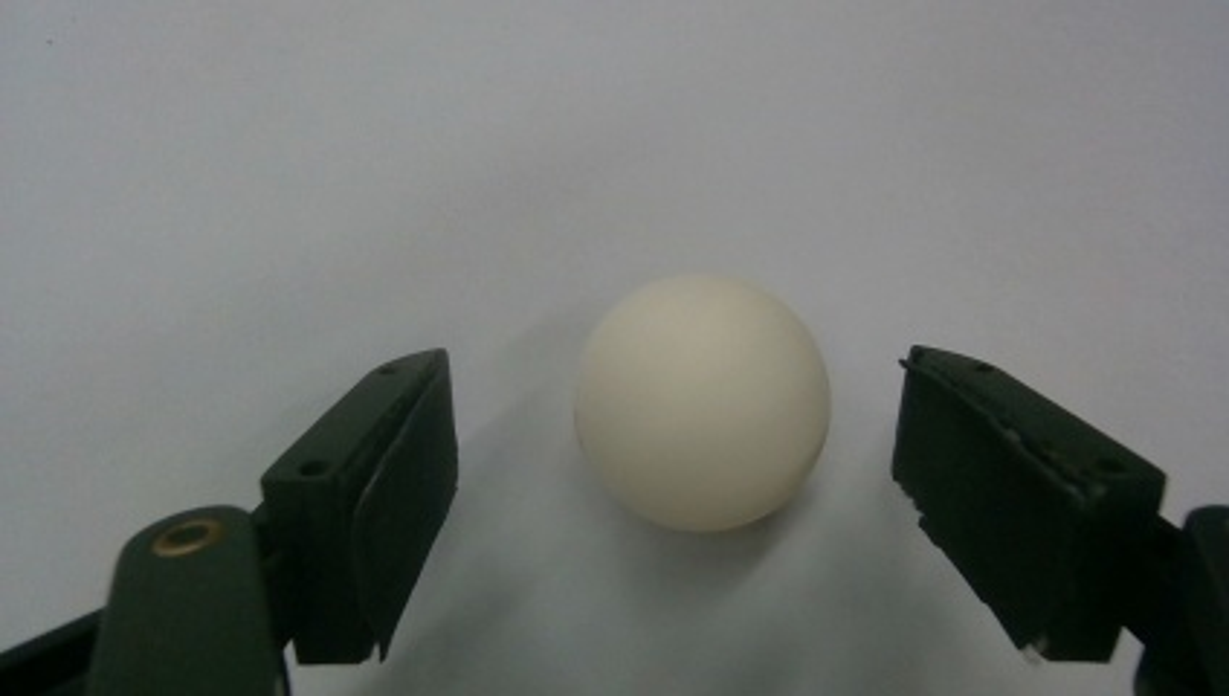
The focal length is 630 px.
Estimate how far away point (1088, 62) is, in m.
0.198
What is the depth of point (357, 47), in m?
0.172
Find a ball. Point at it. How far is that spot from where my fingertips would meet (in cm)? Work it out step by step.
Where the fingertips would meet: pixel (668, 390), depth ≈ 11.4 cm
Ball: pixel (702, 401), depth ≈ 8.5 cm
Forward = object depth - fingertip depth = 8.5 - 11.4 = -2.9 cm
Right of the fingertips ≈ 0.2 cm
Down from the fingertips ≈ 0.0 cm
Total distance = √(forward² + right² + down²) = √((-2.9)² + 0.2² + 0.0²) = 2.9 cm
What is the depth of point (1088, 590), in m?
0.062
